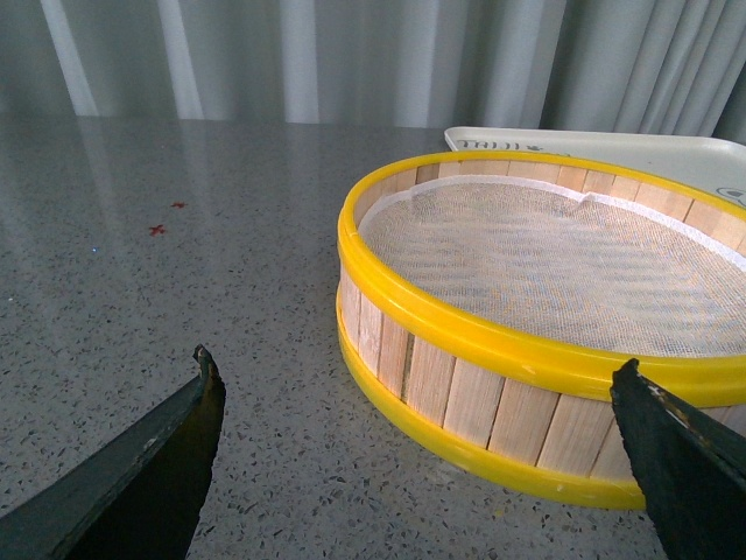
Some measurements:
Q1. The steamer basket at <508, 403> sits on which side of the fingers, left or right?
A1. Right.

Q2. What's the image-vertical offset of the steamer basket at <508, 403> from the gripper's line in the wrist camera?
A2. Down: 1.8 inches.

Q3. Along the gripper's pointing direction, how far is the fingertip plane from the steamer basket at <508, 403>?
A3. 1.6 inches.

